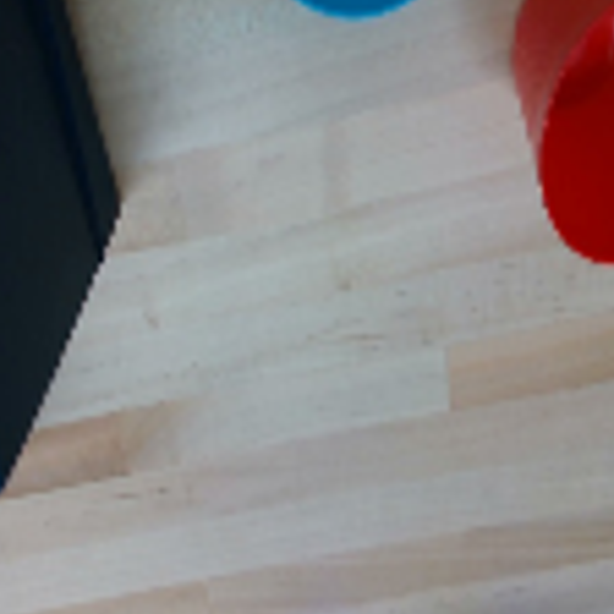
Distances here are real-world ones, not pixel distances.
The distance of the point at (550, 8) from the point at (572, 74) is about five centimetres.
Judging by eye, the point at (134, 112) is thirty-two centimetres from the camera.
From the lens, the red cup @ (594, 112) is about thirty centimetres away.
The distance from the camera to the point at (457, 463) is thirty-nine centimetres.
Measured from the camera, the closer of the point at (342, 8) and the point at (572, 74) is the point at (342, 8).
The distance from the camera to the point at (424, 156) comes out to thirty-three centimetres.
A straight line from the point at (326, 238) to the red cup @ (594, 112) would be thirteen centimetres long.
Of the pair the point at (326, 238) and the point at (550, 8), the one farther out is the point at (326, 238).
